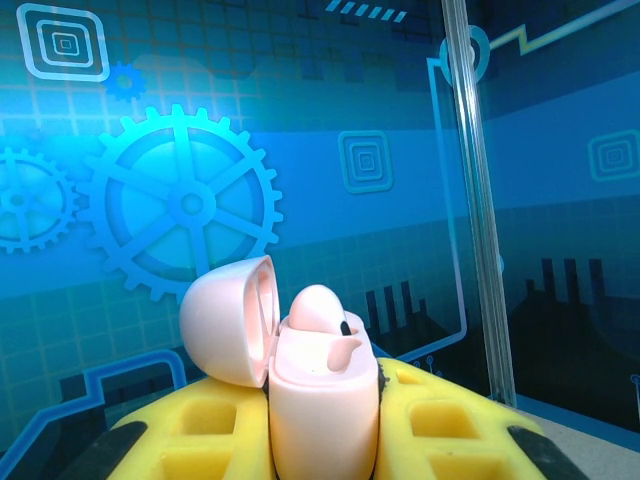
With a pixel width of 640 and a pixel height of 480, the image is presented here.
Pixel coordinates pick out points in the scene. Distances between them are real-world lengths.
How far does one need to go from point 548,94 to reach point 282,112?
19.27 inches

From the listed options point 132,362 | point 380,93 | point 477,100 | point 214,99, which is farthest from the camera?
point 477,100

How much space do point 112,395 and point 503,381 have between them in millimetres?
778

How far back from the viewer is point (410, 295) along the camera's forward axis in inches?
30.36

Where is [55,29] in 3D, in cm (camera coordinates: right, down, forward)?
(-33.5, -26.6, 48.7)

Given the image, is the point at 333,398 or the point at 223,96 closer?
the point at 333,398

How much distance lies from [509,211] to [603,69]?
0.959 feet

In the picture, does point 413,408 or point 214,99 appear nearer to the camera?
point 413,408

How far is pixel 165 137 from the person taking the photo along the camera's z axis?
21.66 inches

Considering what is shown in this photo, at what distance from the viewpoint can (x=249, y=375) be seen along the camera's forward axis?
0.072 metres

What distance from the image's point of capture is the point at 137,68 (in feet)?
1.754

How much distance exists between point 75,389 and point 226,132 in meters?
0.404

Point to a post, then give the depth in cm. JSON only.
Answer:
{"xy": [477, 201], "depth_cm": 84.5}

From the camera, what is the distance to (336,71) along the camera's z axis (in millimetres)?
701

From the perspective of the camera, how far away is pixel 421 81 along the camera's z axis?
31.65 inches

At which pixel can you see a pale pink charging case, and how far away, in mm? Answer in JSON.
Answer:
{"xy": [325, 401], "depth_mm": 66}

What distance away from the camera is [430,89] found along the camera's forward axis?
32.12 inches

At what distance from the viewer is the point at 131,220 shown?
52.4 cm

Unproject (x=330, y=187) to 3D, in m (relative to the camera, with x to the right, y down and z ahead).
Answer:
(0.019, -0.091, 0.687)
